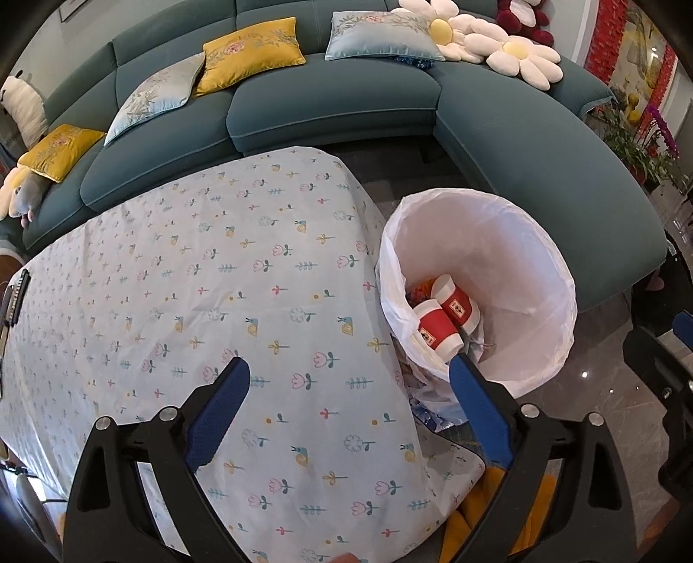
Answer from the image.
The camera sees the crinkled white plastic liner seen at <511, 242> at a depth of 0.323 meters.
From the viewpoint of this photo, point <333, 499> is 0.179 meters away.
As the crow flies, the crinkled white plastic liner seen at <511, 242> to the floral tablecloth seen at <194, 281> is 0.422 meters.
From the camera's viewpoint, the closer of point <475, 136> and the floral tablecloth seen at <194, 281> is the floral tablecloth seen at <194, 281>.
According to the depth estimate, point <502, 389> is 0.078 meters from the camera.
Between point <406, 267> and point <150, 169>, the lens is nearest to point <406, 267>.
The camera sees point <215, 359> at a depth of 0.244 meters.
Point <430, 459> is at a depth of 0.271 meters.
